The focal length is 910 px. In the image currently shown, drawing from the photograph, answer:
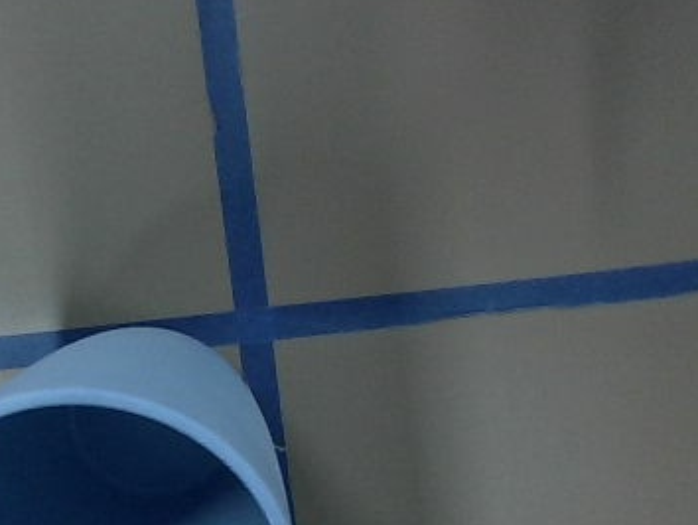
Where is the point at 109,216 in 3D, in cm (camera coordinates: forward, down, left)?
(25.3, -1.3, 6.7)

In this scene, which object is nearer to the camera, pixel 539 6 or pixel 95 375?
pixel 95 375

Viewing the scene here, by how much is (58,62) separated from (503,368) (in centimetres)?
15.1

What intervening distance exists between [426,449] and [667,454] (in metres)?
0.072

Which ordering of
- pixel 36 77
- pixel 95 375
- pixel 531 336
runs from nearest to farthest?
1. pixel 95 375
2. pixel 36 77
3. pixel 531 336

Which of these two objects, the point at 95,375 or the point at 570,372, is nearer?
the point at 95,375

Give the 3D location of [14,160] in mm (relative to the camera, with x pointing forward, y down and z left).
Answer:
(248, -28, 92)

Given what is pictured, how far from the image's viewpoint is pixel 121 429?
259 mm

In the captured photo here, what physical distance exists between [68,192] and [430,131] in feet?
0.333

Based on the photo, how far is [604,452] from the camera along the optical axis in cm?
27.6

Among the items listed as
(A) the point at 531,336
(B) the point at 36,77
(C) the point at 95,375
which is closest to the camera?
(C) the point at 95,375

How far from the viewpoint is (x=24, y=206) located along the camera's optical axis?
0.821 ft

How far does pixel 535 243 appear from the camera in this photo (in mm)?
265

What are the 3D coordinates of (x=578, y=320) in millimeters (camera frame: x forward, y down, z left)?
(269, 17, -66)

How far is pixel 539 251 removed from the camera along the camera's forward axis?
0.265 metres

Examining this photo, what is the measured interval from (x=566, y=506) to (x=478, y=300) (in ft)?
0.228

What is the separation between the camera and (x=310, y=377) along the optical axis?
0.868 feet

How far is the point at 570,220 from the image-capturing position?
0.265m

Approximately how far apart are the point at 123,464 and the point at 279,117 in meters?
0.110

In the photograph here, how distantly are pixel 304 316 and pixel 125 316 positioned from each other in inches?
2.03

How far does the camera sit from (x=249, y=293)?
0.851 ft

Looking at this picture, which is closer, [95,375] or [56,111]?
[95,375]

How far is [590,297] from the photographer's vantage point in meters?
0.269
